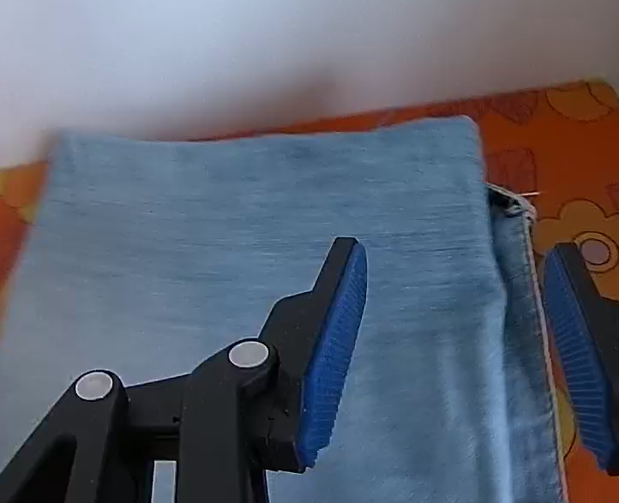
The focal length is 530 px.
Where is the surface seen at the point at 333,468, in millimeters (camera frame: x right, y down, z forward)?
(4, 77, 177)

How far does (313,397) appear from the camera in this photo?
0.082 metres

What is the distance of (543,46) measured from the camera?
0.270 m

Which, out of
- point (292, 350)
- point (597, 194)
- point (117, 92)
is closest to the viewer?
point (292, 350)

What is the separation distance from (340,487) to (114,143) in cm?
21.3

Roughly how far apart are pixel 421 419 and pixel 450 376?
1.9 cm

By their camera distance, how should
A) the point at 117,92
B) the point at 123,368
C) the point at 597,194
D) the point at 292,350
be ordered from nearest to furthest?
1. the point at 292,350
2. the point at 123,368
3. the point at 597,194
4. the point at 117,92

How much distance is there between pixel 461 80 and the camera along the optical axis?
29.4 centimetres

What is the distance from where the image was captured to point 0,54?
0.898 feet

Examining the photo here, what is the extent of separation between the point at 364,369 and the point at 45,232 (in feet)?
0.617

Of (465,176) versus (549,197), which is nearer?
(465,176)

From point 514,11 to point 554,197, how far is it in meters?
0.106

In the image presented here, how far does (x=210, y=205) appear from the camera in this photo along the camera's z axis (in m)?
0.245

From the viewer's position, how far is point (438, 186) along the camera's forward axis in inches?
8.10

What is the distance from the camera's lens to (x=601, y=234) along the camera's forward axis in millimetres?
240

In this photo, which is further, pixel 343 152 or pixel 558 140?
pixel 558 140

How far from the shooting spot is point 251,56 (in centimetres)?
28.0

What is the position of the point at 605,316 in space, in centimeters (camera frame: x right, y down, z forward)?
(5.0, 1.3, 8.1)

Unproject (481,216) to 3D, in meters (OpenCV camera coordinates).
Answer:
(0.067, -0.013, 0.201)

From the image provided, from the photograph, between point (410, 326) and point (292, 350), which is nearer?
point (292, 350)

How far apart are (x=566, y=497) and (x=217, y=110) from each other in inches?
10.76

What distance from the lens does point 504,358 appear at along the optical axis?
19.7 centimetres

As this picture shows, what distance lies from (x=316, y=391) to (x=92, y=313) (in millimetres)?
185
